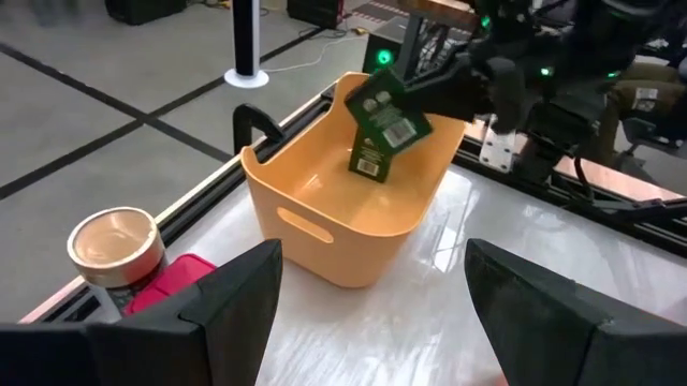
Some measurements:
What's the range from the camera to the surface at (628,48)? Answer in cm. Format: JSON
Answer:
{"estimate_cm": 29.3}
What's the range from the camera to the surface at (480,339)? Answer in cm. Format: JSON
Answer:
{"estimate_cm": 36.5}
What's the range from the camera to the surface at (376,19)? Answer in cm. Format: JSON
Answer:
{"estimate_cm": 373.1}
